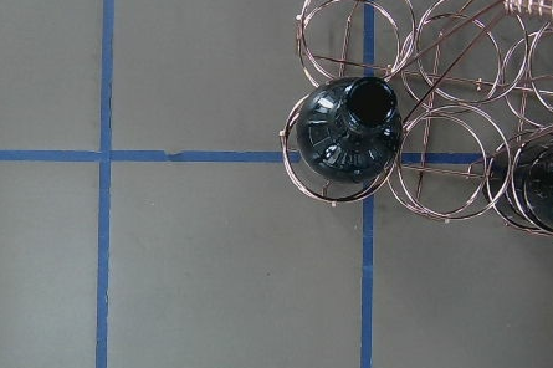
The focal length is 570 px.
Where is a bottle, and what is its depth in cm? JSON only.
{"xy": [351, 118], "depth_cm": 28.4}
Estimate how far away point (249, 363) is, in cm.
53.2
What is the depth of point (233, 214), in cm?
53.3
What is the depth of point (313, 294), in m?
0.54
